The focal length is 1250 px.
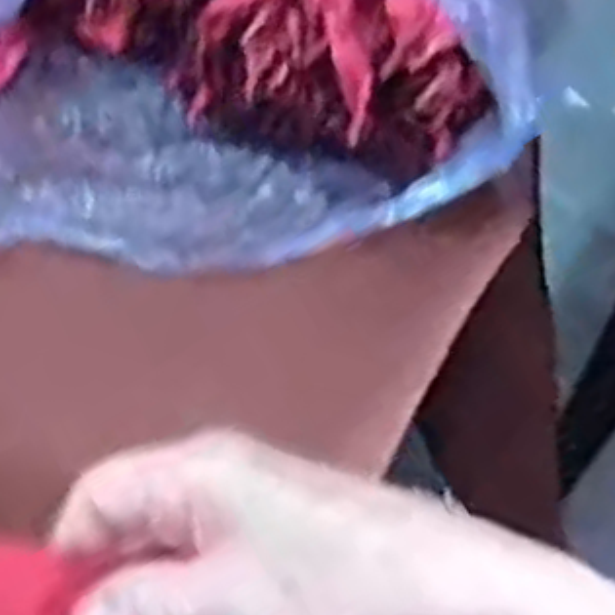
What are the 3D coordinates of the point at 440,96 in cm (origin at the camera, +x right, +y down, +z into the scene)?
(5.8, -9.3, 55.5)

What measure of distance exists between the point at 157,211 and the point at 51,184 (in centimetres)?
4.7

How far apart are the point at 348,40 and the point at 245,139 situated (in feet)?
0.249

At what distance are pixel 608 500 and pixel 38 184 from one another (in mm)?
754

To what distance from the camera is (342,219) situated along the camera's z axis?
0.523 meters

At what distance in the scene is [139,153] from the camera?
539mm

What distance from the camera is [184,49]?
53.9 cm

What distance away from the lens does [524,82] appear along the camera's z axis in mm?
487

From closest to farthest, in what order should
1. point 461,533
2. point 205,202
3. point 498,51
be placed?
point 461,533
point 498,51
point 205,202

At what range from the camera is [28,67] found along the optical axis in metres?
0.559

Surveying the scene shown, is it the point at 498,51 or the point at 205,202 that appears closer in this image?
the point at 498,51

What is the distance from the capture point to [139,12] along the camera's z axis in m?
0.544

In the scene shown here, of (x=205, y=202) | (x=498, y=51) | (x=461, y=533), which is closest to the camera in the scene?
(x=461, y=533)

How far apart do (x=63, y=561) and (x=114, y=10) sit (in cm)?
26.6

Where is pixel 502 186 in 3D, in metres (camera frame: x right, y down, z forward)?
(0.084, -0.053, 0.552)

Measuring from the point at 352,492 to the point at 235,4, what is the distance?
23.7 cm

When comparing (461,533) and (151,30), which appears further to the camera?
(151,30)

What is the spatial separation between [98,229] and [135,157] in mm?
44

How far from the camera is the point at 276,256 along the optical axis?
52.0cm

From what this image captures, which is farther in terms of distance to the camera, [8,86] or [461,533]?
[8,86]

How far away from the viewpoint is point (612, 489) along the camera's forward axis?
3.722 ft

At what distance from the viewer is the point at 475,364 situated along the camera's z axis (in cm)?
67.9

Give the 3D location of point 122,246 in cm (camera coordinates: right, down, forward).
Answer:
(-7.6, -2.5, 50.8)
